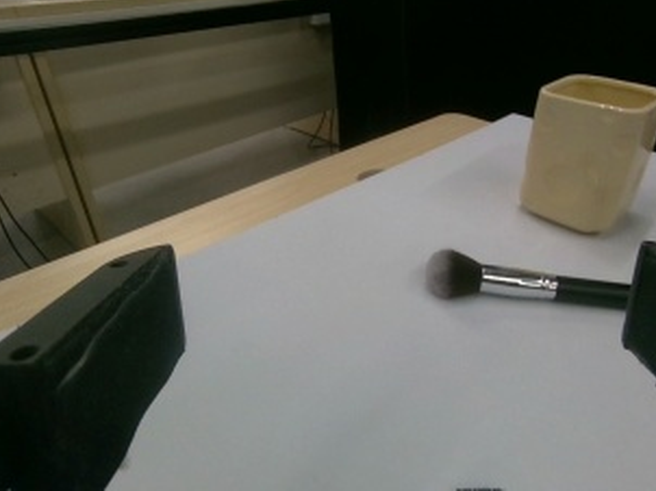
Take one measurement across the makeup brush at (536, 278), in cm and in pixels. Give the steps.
Real size ≈ 12.9 cm
Endpoints: (426, 273), (619, 283)
Size in pixels = √((619 - 426)² + (283 - 273)²) = 193 px
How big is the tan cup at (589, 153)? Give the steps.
Real size ≈ 13.1 cm
Endpoints: (571, 226), (608, 79)
Size in pixels = √((608 - 571)² + (226 - 79)²) = 152 px
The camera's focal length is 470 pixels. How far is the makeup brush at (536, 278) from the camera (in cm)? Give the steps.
Distance from the camera = focal length × real size / size in pixels = 470 × 12.9 / 193 = 31.4 cm
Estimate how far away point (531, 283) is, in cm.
31.9
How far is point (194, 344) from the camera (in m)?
0.292
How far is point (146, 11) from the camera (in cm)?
98.6
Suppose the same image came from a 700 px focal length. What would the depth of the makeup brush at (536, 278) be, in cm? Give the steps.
Distance from the camera = focal length × real size / size in pixels = 700 × 12.9 / 193 = 46.8 cm
